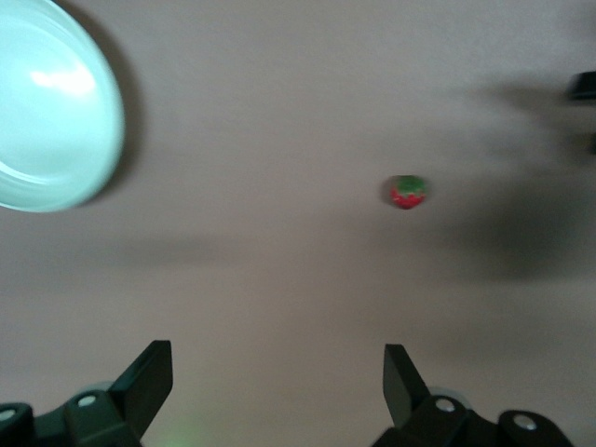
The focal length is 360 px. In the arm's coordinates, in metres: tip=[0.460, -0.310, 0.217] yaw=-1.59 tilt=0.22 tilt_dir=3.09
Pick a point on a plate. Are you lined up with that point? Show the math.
Plate: pixel (47, 122)
Going straight down, the gripper lands at: (292, 222)
Offset right in the image ≈ -0.230 m
Offset up in the image ≈ 0.106 m
Image right, in the arm's axes = (cos(yaw), sin(yaw)) = (cos(-1.59), sin(-1.59)) = (-0.019, -1.000)
Image up, in the arm's axes = (-sin(yaw), cos(yaw)) = (1.000, -0.019)
Move = offset right · image right + offset up · image up = -0.230 · (-0.019, -1.000) + 0.106 · (1.000, -0.019) = (0.110, 0.228) m
Goal = tip + move = (0.460, -0.310) + (0.110, 0.228) = (0.570, -0.082) m
Length of the move = √(0.110² + 0.228²) = 0.253 m
Lined up (within 0.02 m)? 0.253 ≥ 0.02, so no
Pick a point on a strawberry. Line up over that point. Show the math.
Strawberry: pixel (408, 191)
Going straight down, the gripper lands at: (292, 222)
Offset right in the image ≈ 0.113 m
Offset up in the image ≈ 0.035 m
Image right, in the arm's axes = (cos(yaw), sin(yaw)) = (cos(-1.59), sin(-1.59)) = (-0.019, -1.000)
Image up, in the arm's axes = (-sin(yaw), cos(yaw)) = (1.000, -0.019)
Move = offset right · image right + offset up · image up = 0.113 · (-0.019, -1.000) + 0.035 · (1.000, -0.019) = (0.033, -0.114) m
Goal = tip + move = (0.460, -0.310) + (0.033, -0.114) = (0.493, -0.424) m
Length of the move = √(0.033² + (-0.114)²) = 0.119 m
Lined up before the move (within 0.02 m)? 0.119 ≥ 0.02, so no
